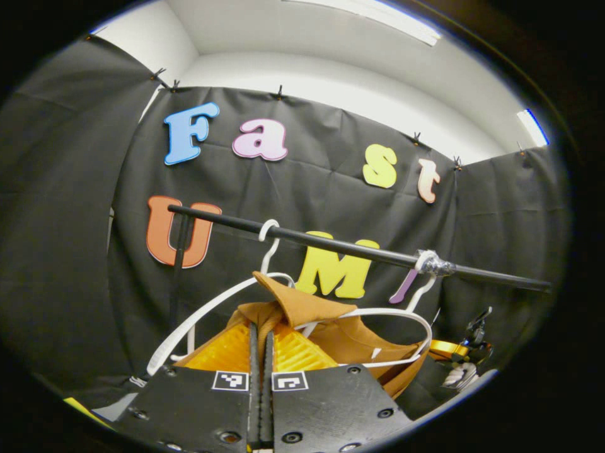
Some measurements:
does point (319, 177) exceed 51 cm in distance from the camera Yes.
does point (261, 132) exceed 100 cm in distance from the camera No.
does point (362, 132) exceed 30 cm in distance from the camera Yes.
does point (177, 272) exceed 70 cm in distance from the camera No.
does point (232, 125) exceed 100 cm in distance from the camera No.
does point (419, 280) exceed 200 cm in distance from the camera No.
